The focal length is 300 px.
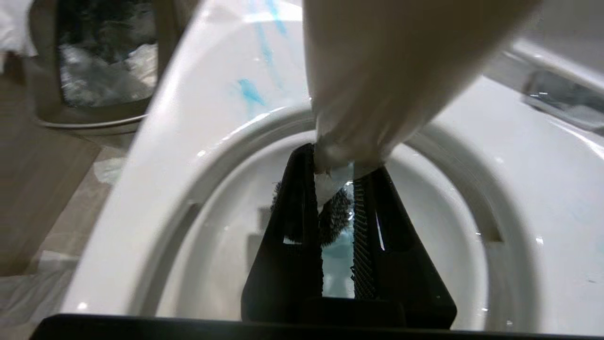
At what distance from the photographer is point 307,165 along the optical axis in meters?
0.11

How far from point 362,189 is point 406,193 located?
0.24 metres

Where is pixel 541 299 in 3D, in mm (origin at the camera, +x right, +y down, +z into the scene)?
(174, 94, 219)

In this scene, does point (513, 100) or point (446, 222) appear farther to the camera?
point (446, 222)

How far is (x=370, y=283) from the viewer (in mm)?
79

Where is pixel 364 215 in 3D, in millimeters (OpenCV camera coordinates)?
(19, 14, 95)

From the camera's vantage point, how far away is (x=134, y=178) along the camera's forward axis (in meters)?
0.21

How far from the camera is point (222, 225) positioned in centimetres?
30.0

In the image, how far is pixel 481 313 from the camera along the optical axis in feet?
0.88

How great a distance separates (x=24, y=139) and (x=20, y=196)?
0.376ft

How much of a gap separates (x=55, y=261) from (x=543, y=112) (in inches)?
32.40

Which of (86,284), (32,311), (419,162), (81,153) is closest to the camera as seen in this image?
(86,284)

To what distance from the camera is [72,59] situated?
37.2 centimetres

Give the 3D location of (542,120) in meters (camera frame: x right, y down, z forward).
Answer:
(0.179, -0.037, 0.225)

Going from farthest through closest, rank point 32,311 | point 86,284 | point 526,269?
point 32,311 → point 526,269 → point 86,284

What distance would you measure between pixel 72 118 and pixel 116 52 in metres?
0.14

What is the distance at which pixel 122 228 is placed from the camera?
20.9 cm

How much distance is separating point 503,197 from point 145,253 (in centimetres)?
26.9

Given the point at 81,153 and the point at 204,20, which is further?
the point at 81,153

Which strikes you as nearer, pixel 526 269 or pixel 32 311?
pixel 526 269

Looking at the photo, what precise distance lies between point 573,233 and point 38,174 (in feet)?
2.40

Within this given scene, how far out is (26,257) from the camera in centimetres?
59.4

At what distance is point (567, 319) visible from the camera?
213mm
